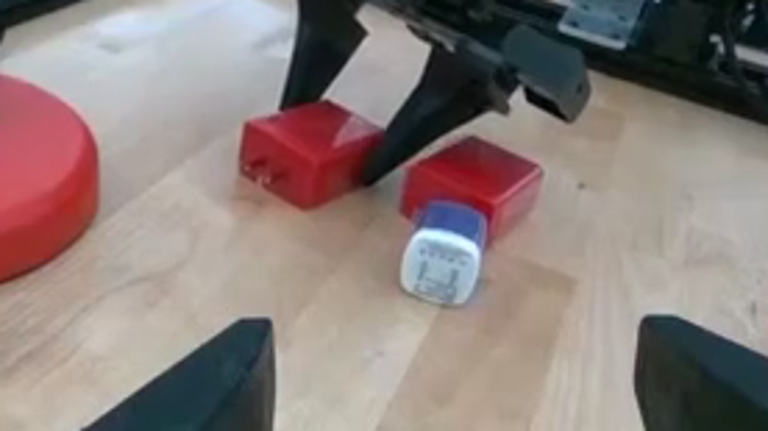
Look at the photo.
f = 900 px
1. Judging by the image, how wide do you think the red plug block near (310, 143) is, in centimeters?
Close to 5.3 cm.
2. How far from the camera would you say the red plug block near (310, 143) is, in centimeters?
The red plug block near (310, 143) sits about 40.6 cm away.
